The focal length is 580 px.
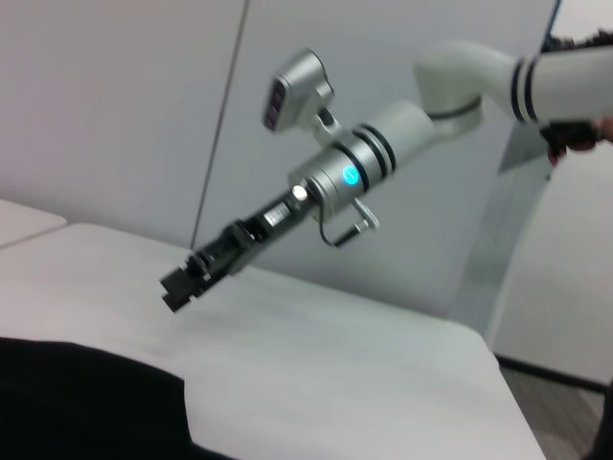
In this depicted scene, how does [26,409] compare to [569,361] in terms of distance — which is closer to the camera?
[26,409]

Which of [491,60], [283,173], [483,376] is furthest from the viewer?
[283,173]

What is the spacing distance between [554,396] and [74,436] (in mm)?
2602

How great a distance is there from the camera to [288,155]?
815 millimetres

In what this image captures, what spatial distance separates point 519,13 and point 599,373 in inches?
91.36

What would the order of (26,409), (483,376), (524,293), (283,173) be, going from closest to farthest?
(26,409)
(483,376)
(283,173)
(524,293)

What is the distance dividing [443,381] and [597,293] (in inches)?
86.59

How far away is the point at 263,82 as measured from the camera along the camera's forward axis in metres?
0.80

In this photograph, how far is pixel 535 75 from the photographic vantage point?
479mm

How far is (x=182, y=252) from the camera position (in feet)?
2.68

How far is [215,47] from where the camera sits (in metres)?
0.79

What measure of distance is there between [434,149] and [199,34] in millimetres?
353

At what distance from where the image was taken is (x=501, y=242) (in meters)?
2.12

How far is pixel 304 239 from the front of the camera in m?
0.84

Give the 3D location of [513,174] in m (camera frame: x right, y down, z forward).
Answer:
(0.746, -0.204, 2.055)

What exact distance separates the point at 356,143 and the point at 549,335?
2.30m

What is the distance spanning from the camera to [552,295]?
248.1 cm

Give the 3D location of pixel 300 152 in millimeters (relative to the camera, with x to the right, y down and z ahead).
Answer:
(0, -112, 813)

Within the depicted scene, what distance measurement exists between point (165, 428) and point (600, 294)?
2510 mm

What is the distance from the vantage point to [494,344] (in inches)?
100.38

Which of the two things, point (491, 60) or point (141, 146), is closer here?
point (491, 60)

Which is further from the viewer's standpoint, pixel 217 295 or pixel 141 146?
pixel 141 146

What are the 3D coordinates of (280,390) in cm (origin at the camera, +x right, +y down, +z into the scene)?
(-1.7, 13.6, 50.5)
